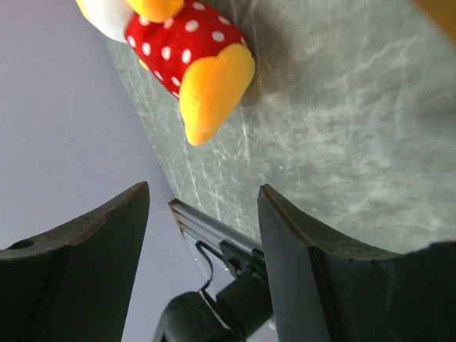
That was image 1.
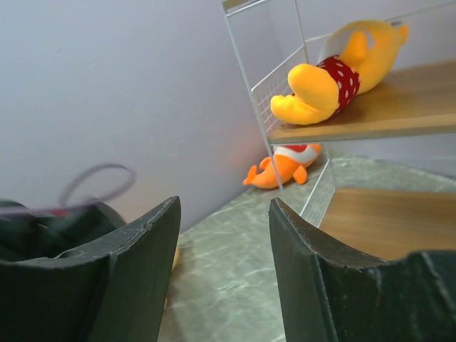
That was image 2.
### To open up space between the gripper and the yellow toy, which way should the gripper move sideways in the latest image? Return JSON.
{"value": "left"}

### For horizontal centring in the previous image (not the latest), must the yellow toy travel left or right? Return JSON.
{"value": "right"}

